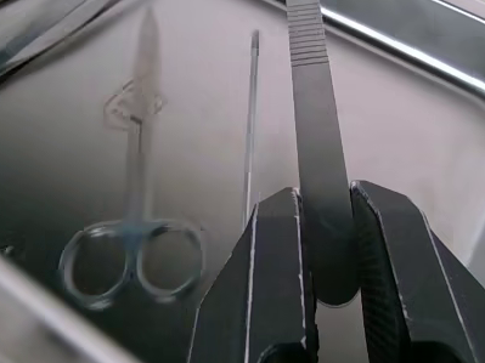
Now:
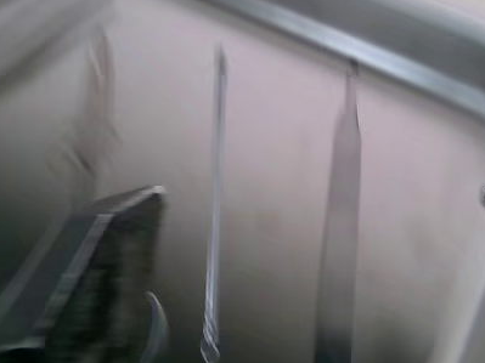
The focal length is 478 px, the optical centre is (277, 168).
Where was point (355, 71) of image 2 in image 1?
[374, 51]
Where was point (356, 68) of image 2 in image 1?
[375, 49]
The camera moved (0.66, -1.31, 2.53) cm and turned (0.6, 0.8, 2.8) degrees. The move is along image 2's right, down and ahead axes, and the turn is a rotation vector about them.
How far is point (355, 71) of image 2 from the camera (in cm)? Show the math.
Match in image 1: (374, 51)
Lens distortion: small
Corrected for the turn = (374, 51) rotated by (-0.6, -0.8, -2.8) degrees = (361, 52)
Shift in y = 52 − 71 = -19 px
Pixels from centre = 52 − 168 = -116 px
Depth = (focal length × move down − pixels from centre × move ahead) / shift = (478 × (-1.31) − (-116) × 2.53) / (-19) = (-626.18 − (-293.48)) / (-19) = -332.7 / (-19) = 17.5 cm
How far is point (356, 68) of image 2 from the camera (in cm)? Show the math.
Match in image 1: (375, 49)
Lens distortion: small
Corrected for the turn = (375, 49) rotated by (-0.6, -0.8, -2.8) degrees = (362, 50)
Shift in y = 50 − 68 = -18 px
Pixels from centre = 50 − 168 = -118 px
Depth = (focal length × move down − pixels from centre × move ahead) / shift = (478 × (-1.31) − (-118) × 2.53) / (-18) = (-626.18 − (-298.54)) / (-18) = -327.64 / (-18) = 18.2 cm
